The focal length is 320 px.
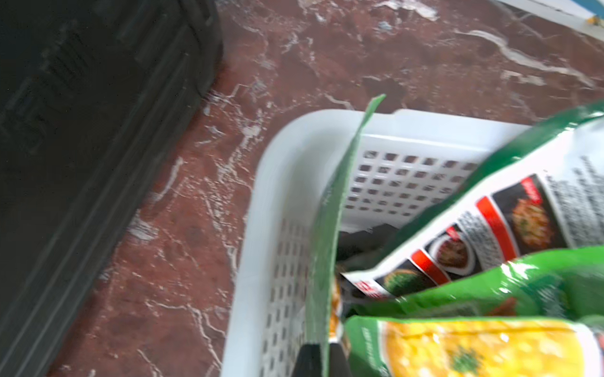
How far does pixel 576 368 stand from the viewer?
13.7 cm

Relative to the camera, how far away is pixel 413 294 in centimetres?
18.0

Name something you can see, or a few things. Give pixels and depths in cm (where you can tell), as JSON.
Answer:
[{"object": "black case", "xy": [12, 138], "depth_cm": 12.5}, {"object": "green packet", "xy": [327, 266]}]

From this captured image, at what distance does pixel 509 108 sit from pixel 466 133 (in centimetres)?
15.6

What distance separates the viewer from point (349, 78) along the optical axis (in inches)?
10.56

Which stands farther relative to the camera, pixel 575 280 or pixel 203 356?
pixel 203 356

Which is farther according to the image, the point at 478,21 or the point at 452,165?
the point at 478,21

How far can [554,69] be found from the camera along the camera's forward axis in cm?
27.0

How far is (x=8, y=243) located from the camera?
0.477 feet

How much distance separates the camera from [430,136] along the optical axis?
0.495 feet

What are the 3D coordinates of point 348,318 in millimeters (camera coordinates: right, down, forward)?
(30, 76, 201)

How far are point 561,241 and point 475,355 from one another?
65 mm

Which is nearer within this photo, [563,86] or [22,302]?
[22,302]

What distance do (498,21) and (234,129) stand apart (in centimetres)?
25.6

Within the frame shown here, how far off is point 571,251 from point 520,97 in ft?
0.590

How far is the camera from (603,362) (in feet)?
0.431

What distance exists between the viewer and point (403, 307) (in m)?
0.184

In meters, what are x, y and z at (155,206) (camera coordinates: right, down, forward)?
(-0.111, 0.012, 0.250)
